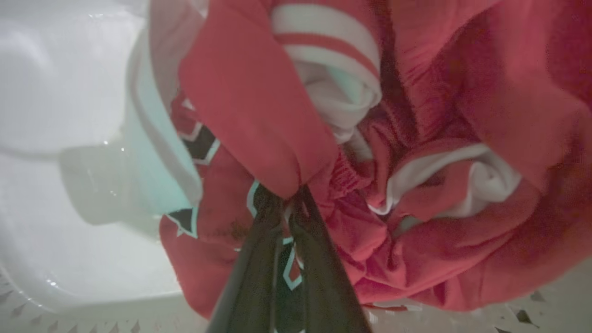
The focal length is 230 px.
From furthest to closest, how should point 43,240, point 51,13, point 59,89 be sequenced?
1. point 43,240
2. point 59,89
3. point 51,13

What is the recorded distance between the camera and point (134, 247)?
158mm

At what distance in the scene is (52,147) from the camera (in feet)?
0.424

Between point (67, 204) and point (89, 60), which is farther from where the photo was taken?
point (67, 204)

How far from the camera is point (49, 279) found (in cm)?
14.8

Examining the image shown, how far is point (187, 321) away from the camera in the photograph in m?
0.155

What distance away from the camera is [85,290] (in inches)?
6.13

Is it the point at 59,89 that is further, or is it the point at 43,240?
the point at 43,240

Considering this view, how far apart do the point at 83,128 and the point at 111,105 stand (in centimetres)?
2.3

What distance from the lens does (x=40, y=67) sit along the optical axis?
0.374ft

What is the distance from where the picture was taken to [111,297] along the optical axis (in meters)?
0.160

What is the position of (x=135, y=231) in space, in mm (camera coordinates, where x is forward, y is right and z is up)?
(154, -110, -45)

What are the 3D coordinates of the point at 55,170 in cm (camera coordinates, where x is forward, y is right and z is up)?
(13.4, -14.8, -0.3)

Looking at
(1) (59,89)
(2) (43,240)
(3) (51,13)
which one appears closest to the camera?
(3) (51,13)

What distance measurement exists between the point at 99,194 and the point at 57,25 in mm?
97

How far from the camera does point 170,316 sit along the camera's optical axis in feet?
0.513

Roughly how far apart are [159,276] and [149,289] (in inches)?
0.48

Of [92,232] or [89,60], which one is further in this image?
[92,232]

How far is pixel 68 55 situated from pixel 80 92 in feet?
0.065

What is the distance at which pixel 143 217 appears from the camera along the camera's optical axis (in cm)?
15.2

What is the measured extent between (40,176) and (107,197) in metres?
0.040

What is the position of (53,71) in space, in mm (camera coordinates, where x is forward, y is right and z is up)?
(116, -133, 52)

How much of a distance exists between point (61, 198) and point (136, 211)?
45 mm
